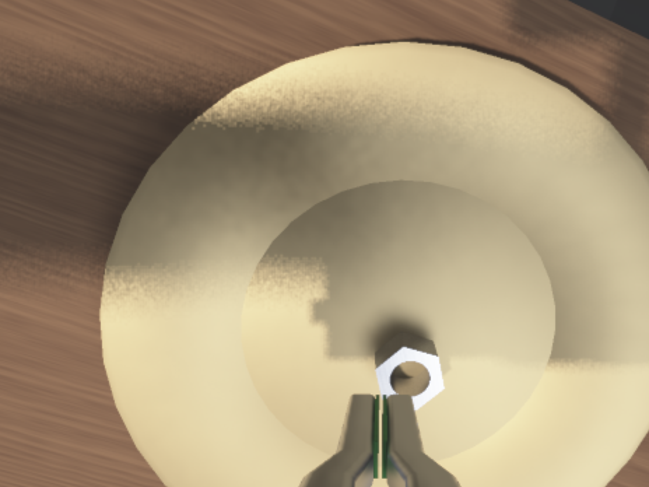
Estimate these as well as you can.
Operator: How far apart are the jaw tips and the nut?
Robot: 56 millimeters
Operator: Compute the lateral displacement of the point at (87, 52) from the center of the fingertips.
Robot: Left by 104 millimeters
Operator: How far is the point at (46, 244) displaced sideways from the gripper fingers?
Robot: Left by 131 millimeters
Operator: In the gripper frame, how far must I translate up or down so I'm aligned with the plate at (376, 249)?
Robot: Up by 37 millimeters
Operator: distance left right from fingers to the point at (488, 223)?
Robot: Right by 43 millimeters
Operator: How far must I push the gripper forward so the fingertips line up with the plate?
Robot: 54 millimeters
